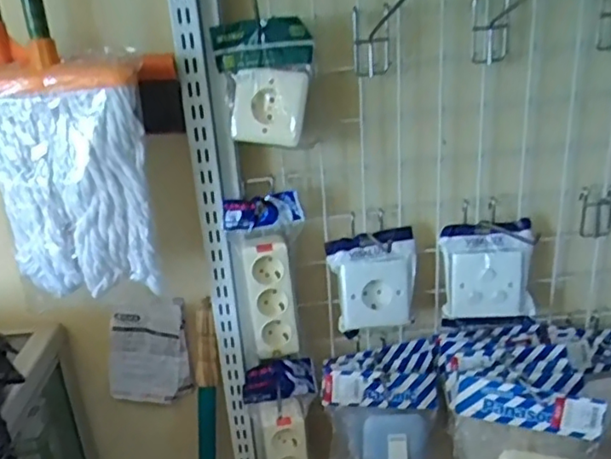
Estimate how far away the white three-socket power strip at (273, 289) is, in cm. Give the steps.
Edges: (261, 236), (280, 356)
Physical size ≈ 15.6 cm
Apparent size = √((280 - 261)² + (356 - 236)²) = 121 px
Focal length ≈ 600 px
Depth = focal length · physical size / apparent size = 600 · 15.6 / 121 = 77.4 cm
